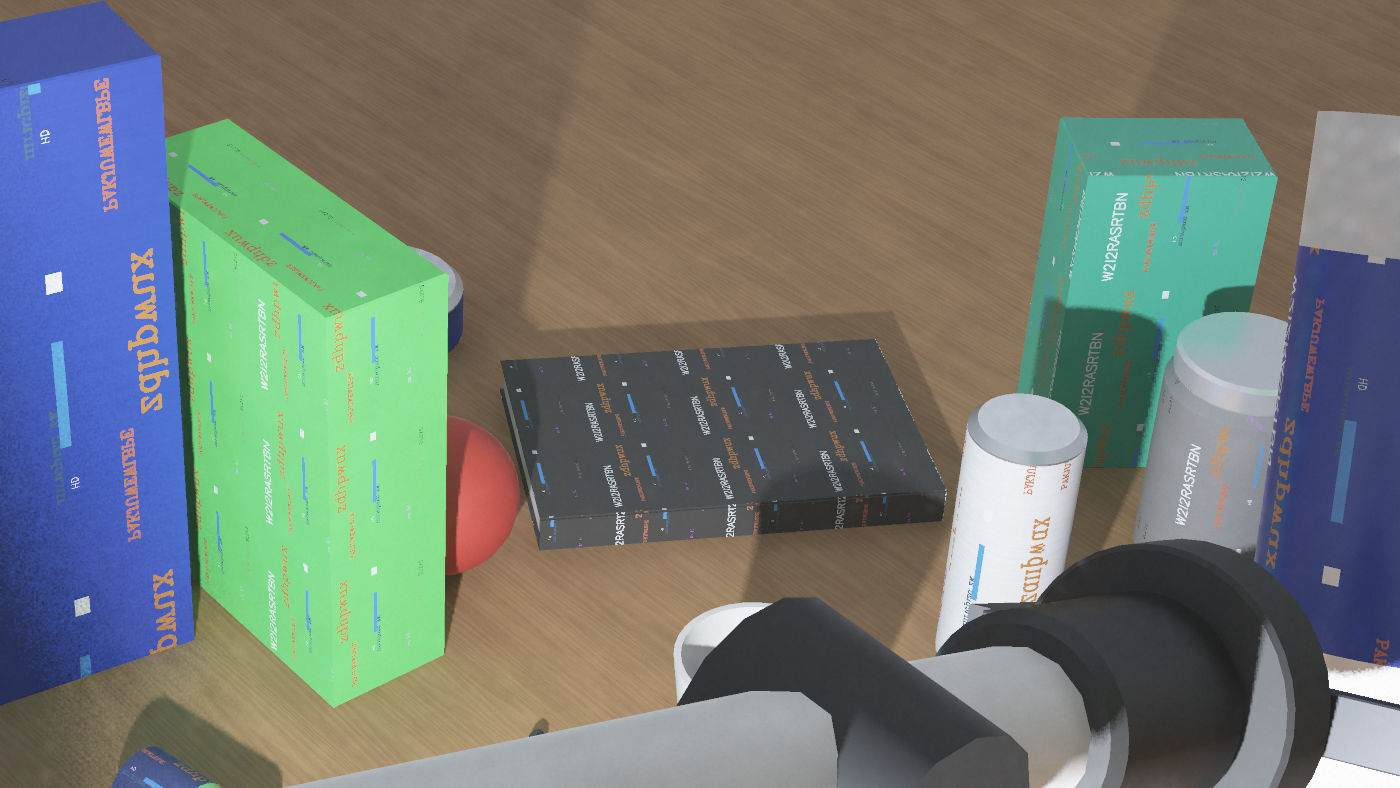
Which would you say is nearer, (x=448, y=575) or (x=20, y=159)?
(x=20, y=159)

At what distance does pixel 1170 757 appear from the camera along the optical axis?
60.4 centimetres

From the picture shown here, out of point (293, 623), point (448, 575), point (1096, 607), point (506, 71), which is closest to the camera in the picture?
point (1096, 607)

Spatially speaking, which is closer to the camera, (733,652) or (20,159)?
(733,652)

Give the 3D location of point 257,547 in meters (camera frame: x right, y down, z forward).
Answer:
(-0.198, 0.069, 1.163)

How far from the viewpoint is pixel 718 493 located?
50.43 inches

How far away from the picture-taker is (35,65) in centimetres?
101.2

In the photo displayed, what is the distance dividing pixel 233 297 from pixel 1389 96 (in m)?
0.925

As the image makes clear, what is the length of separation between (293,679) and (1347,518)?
0.573m

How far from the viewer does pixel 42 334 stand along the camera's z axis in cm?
106.1

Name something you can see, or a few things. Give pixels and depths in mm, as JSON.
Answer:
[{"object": "can", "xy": [1011, 505], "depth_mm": 1138}, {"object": "book", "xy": [716, 444], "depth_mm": 1316}]

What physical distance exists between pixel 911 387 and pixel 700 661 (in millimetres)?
354

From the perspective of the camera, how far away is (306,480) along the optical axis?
1105mm

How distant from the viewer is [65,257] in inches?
41.28

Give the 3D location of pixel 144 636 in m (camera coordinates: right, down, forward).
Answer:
(-0.250, 0.109, 1.174)

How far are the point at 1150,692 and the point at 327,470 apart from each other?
555mm

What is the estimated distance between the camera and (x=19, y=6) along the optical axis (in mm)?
1715

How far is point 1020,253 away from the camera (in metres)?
1.531
